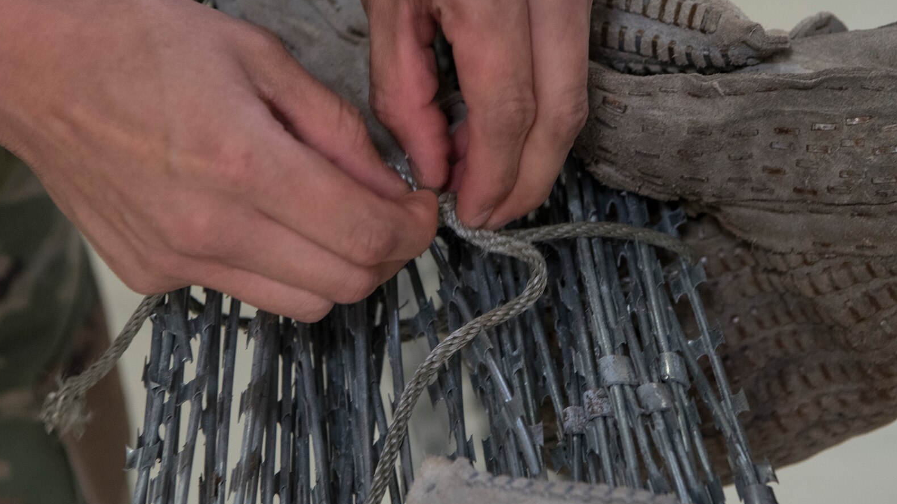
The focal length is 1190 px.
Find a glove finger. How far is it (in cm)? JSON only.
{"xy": [671, 25], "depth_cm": 45.8}
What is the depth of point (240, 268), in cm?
42.5
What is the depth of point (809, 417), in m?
0.513
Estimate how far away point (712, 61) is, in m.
0.456
